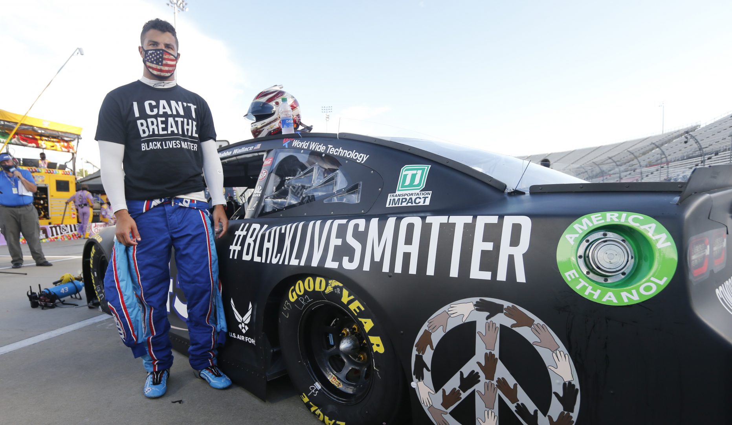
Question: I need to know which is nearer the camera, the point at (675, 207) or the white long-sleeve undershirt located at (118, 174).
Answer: point at (675, 207)

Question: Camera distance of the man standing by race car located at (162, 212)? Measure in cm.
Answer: 202

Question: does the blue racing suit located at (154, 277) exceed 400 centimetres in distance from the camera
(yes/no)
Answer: No

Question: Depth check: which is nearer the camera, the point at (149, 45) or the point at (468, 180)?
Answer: point at (468, 180)

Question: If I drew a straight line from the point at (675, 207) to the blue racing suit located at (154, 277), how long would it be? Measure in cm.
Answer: 192

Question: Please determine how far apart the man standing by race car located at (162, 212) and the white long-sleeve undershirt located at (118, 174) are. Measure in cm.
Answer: 24

